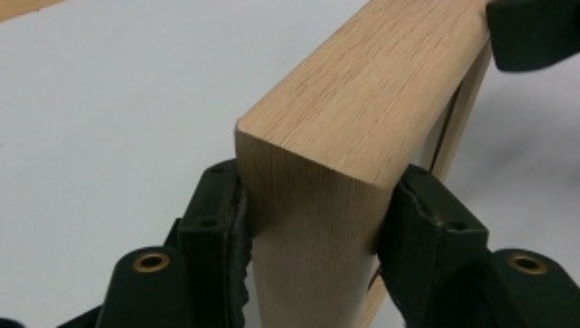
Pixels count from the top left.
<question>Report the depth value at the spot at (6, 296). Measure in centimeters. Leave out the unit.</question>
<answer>18</answer>
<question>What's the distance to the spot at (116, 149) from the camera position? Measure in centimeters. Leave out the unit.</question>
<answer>24</answer>
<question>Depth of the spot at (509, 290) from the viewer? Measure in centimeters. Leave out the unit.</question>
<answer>6</answer>
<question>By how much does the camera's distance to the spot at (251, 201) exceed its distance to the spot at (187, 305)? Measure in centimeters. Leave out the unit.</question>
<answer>3</answer>
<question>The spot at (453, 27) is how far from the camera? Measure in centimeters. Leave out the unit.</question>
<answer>11</answer>
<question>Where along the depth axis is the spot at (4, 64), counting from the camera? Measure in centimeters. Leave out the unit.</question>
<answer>28</answer>
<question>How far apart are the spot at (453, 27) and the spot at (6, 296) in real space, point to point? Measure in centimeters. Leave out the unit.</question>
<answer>20</answer>
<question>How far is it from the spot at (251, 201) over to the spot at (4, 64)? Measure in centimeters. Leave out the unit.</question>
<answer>28</answer>
